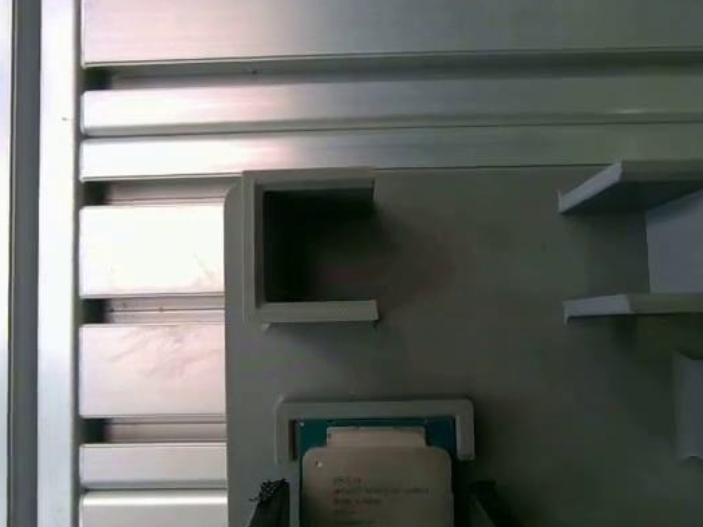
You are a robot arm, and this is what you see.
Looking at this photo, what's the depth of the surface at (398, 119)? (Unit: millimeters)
181

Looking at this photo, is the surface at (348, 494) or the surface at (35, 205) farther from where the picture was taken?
surface at (35, 205)

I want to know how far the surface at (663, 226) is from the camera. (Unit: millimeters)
161

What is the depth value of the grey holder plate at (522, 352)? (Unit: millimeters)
166

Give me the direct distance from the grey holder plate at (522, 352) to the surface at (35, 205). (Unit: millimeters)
170

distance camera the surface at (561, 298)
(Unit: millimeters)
168

